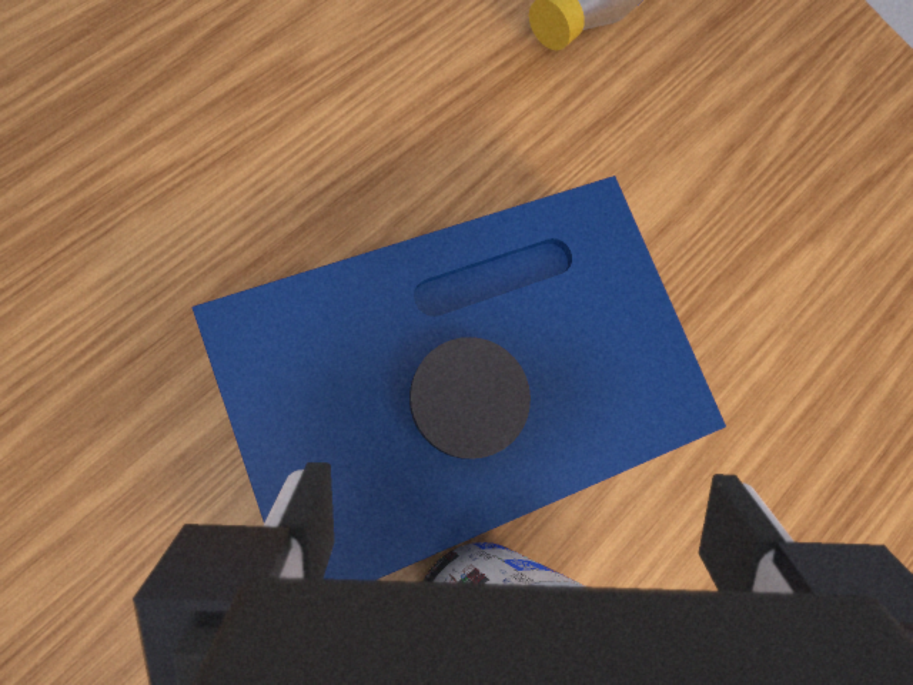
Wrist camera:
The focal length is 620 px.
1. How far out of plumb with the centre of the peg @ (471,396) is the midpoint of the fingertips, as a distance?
0.04 m
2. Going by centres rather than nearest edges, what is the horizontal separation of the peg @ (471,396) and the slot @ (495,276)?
0.06 m
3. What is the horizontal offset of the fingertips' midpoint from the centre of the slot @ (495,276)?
0.10 m
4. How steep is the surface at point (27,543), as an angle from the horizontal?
0 deg
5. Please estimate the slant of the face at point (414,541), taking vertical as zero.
90 deg
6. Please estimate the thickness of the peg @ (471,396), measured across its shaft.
0.05 m
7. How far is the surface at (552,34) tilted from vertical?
0 deg
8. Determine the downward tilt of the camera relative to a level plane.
75 deg
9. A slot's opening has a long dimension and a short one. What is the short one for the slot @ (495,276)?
0.02 m
